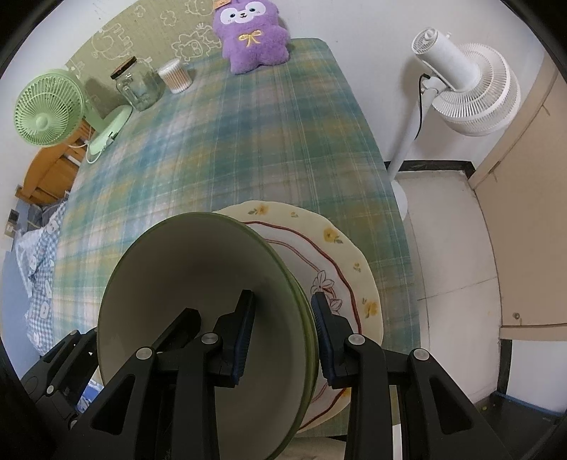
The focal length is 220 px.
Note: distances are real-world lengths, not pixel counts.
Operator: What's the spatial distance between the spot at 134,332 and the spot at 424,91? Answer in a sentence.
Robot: The distance of the spot at 134,332 from the spot at 424,91 is about 65.6 cm.
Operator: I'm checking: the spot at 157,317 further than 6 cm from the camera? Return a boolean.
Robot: true
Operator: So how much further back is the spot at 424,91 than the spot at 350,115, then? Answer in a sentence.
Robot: Taking the spot at 350,115 as the reference, the spot at 424,91 is farther away by 9.8 cm.
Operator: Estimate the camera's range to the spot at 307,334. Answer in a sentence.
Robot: The spot at 307,334 sits 6.8 cm from the camera.
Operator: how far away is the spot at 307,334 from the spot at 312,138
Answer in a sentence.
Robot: The straight-line distance between the spot at 312,138 and the spot at 307,334 is 24.2 cm.
